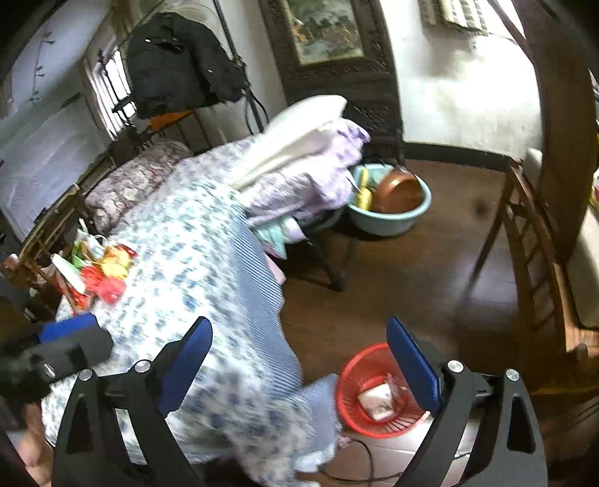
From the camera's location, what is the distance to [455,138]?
3.330 ft

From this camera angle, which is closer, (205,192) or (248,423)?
(248,423)

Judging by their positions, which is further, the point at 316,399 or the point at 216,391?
the point at 316,399

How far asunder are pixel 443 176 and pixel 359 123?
562 mm

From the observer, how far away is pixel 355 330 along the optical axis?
0.669m

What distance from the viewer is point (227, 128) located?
1446mm

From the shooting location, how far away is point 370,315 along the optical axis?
691 millimetres

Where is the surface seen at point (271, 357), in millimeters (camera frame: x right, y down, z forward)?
(-46, 160, 337)

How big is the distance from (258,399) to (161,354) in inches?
6.65

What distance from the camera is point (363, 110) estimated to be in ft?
3.086

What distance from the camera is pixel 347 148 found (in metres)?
0.682

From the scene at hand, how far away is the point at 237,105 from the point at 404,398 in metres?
1.778

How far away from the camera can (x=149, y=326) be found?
214mm

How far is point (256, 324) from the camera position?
384 mm

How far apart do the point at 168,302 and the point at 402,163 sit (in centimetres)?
83.6

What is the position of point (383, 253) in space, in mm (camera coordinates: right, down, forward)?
(315, -7, 839)

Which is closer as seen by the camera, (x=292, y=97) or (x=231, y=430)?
(x=231, y=430)

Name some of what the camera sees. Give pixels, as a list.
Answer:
- red plastic mesh basket [374, 405]
